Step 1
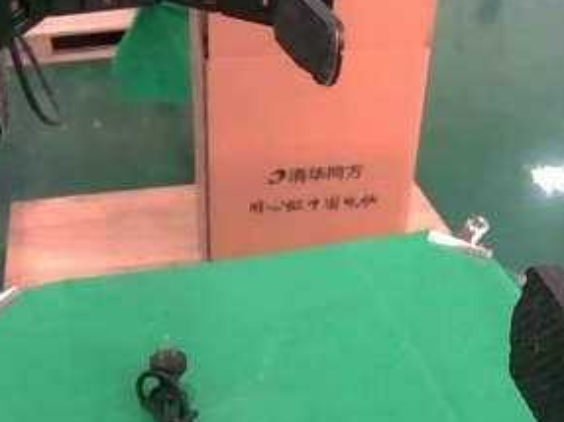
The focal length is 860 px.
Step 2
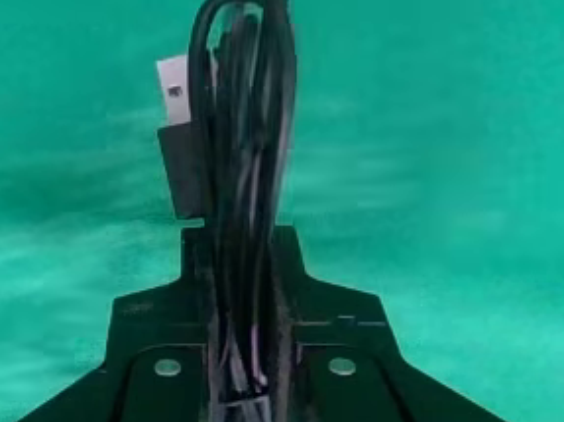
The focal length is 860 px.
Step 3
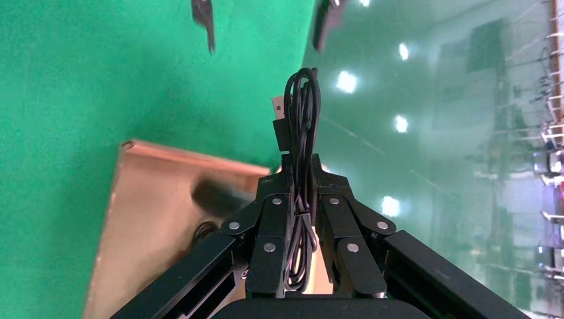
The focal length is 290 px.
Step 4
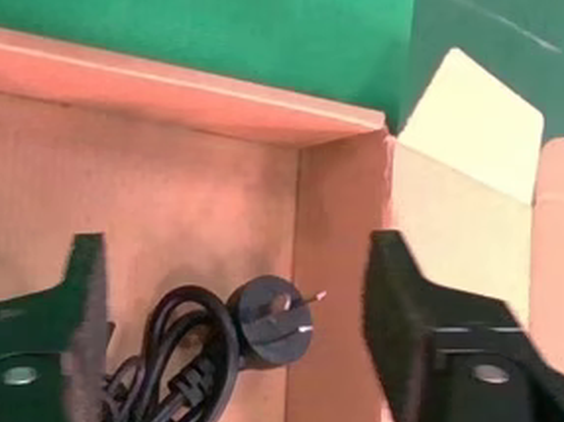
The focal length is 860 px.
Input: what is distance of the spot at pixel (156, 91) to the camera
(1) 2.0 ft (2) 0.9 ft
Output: 2
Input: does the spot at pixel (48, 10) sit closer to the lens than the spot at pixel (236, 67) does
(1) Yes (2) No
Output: 1
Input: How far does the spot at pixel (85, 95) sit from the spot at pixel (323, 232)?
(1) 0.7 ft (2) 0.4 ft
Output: 2
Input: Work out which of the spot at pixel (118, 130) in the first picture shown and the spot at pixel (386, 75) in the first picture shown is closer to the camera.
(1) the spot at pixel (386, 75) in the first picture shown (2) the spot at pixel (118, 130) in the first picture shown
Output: 1
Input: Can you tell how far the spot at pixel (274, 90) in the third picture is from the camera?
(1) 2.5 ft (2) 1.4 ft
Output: 2
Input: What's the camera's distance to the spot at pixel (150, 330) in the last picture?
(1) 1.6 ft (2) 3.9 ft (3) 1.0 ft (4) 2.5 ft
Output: 3
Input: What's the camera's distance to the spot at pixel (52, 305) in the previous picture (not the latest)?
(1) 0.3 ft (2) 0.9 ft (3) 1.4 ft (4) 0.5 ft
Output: 2
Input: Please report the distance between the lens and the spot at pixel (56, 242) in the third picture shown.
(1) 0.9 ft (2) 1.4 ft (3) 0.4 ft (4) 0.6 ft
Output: 1
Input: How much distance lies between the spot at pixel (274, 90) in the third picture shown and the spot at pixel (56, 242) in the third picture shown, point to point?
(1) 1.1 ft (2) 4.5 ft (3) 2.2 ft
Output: 1
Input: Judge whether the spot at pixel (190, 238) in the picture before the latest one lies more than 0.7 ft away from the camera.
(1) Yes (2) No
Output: 1
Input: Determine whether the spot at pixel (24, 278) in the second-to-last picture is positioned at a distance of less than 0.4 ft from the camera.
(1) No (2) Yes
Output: 1
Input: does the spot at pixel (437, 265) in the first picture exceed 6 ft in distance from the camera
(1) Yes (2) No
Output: 2
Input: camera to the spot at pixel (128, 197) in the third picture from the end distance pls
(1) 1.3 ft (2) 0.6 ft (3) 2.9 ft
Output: 2
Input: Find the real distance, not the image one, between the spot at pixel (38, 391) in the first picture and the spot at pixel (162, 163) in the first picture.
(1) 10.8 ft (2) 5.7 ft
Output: 2
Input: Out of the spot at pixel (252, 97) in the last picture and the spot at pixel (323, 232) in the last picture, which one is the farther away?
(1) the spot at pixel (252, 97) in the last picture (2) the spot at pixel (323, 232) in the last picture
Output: 2
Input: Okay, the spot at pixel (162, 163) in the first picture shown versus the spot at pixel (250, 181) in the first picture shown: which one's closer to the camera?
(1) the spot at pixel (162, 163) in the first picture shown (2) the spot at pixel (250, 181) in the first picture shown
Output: 2
